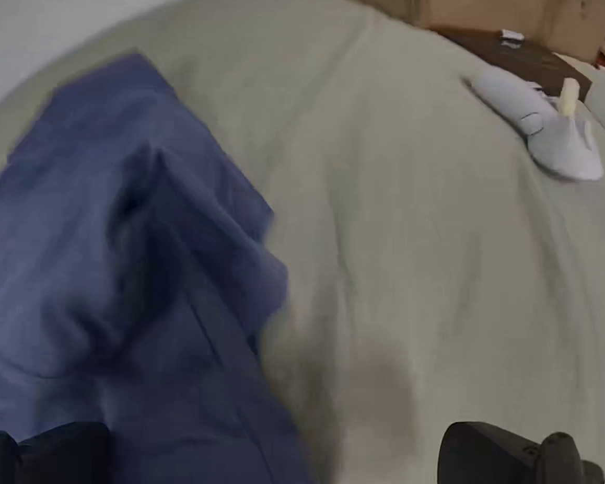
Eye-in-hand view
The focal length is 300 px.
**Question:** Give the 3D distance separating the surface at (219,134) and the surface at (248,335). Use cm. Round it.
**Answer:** 14 cm

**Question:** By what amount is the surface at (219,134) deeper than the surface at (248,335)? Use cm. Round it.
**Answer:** 7 cm

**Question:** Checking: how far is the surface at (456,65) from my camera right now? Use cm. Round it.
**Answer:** 23 cm

